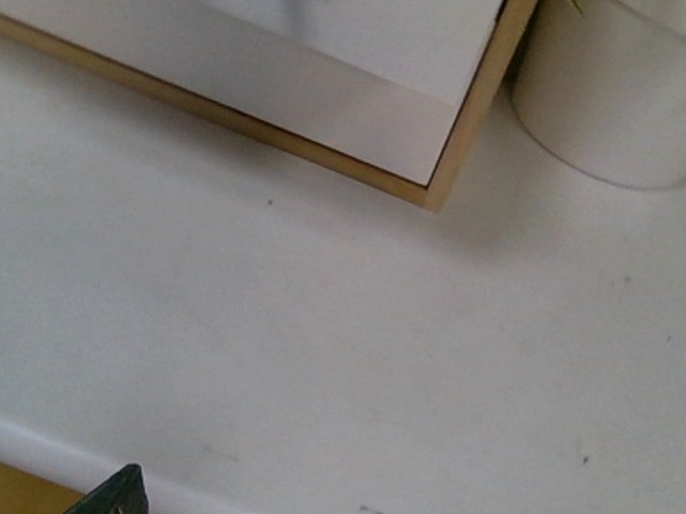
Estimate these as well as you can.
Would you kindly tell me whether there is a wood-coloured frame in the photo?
Yes, there is.
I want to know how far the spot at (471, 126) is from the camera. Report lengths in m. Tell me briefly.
About 0.368 m from the camera.
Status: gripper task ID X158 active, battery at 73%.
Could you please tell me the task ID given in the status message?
The task ID is X158.
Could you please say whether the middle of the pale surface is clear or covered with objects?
Clear of objects.
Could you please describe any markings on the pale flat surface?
It is mostly plain, with a few small dark specks and faint smudges scattered across it.
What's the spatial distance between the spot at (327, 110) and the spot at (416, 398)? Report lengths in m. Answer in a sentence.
The distance is about 0.166 m.
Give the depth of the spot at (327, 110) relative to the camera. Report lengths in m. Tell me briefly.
Maybe 0.387 m.
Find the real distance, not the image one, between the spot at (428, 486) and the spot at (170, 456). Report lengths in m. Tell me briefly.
Around 0.103 m.
